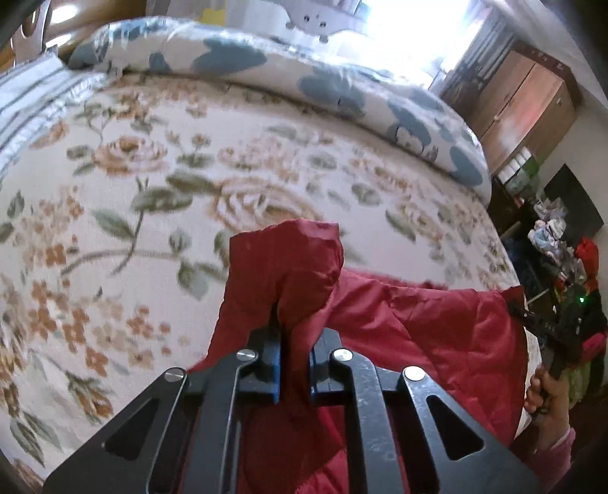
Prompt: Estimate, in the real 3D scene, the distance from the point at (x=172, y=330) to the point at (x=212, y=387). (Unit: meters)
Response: 0.181 m

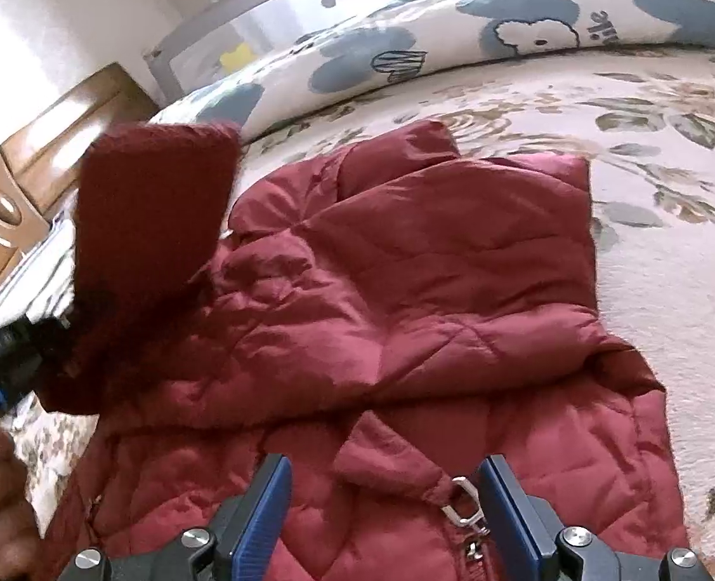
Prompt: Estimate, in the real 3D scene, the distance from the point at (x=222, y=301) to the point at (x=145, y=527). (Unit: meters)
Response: 0.174 m

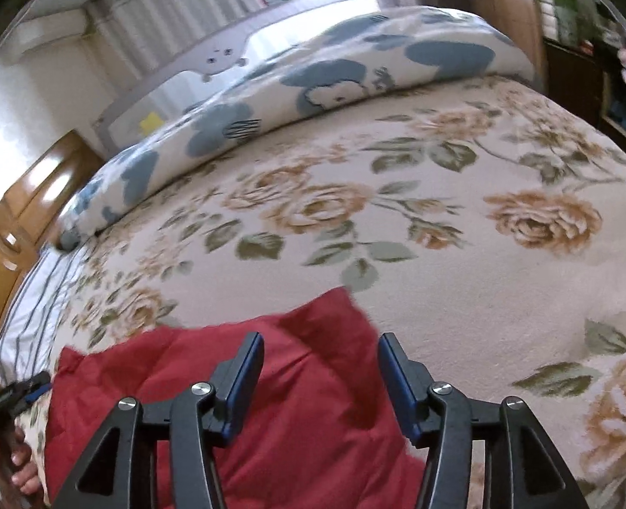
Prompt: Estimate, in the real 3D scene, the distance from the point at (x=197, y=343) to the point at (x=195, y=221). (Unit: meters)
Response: 0.404 m

